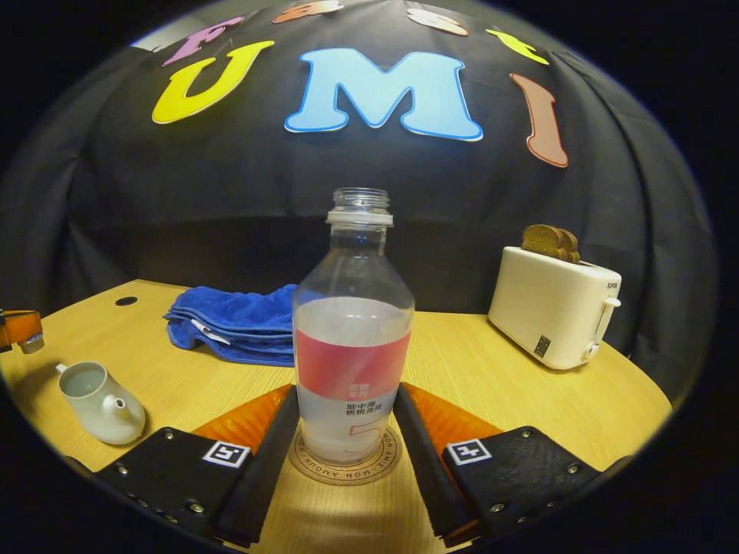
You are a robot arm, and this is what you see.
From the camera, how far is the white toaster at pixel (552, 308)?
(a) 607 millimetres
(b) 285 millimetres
b

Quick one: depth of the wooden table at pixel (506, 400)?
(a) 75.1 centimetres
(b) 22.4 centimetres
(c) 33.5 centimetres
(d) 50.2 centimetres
b

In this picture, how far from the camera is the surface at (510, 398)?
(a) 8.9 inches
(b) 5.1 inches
a

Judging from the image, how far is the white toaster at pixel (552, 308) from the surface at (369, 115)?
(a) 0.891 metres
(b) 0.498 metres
b

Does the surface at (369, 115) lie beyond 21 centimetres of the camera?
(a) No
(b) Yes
b

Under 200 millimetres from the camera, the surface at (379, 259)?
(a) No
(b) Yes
b

